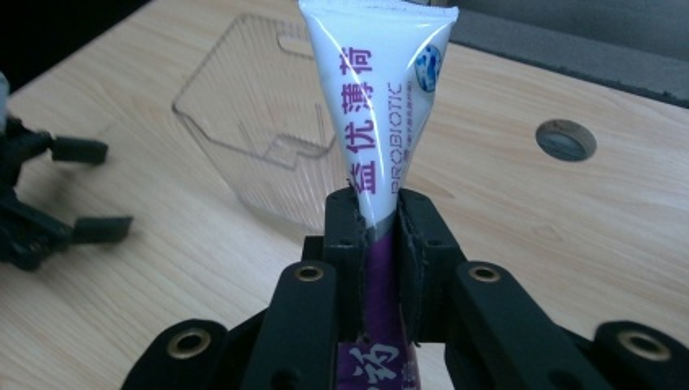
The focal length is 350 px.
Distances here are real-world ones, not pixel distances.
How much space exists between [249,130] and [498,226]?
0.707ft

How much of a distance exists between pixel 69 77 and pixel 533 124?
513 millimetres

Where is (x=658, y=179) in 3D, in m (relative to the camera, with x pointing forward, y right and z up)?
(0.284, 0.255, 0.012)

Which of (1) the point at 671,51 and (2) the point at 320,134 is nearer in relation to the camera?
(2) the point at 320,134

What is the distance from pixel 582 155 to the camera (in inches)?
11.97

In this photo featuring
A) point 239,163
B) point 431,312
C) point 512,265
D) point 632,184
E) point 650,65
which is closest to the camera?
point 431,312

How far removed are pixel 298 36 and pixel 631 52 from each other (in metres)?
1.454

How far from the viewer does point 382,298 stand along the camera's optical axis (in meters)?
0.092

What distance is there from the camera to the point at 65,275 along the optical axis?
0.915 feet

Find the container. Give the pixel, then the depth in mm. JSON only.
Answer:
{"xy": [260, 138], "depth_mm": 315}

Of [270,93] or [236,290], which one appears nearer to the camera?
[236,290]

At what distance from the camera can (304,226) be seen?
28.4 cm

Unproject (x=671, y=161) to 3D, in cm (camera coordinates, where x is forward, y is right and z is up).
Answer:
(29.1, 27.2, 2.7)

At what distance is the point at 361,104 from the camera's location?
8.6cm

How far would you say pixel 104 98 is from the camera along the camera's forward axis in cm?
38.9

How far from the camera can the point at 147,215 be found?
30.3 cm

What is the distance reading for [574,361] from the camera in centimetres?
4.9

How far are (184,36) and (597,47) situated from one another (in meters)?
1.388
